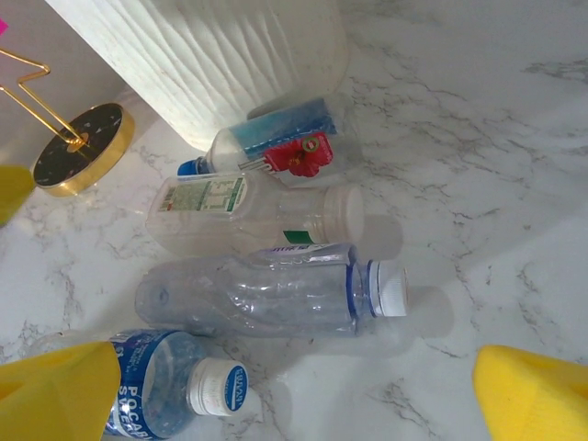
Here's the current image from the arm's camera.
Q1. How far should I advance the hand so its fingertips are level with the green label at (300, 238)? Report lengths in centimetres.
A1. 15.2 centimetres

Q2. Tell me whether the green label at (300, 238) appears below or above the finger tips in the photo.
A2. above

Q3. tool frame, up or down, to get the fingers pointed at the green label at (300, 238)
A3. down

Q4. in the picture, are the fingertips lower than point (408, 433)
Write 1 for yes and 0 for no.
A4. 0

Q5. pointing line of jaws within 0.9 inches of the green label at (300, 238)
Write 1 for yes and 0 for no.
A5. 0

